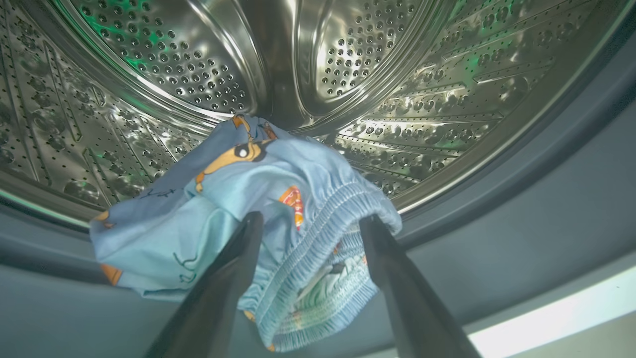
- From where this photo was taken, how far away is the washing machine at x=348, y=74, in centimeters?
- 35 cm.
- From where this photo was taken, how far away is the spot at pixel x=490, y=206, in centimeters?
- 13 cm.
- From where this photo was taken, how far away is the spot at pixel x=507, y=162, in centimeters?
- 13 cm.
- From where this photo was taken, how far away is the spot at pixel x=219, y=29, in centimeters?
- 30 cm.
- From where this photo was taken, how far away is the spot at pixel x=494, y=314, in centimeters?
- 11 cm.
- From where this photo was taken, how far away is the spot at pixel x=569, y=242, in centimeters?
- 10 cm.
